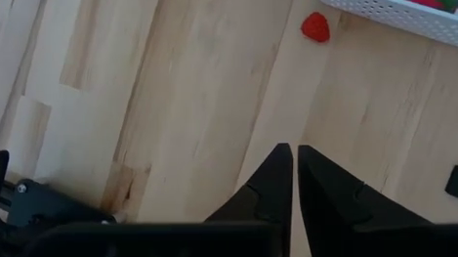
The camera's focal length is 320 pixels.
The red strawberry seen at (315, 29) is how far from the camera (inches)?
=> The red strawberry seen at (315, 29) sits about 11.2 in away.
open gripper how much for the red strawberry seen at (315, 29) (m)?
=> My estimate is 0.028 m.
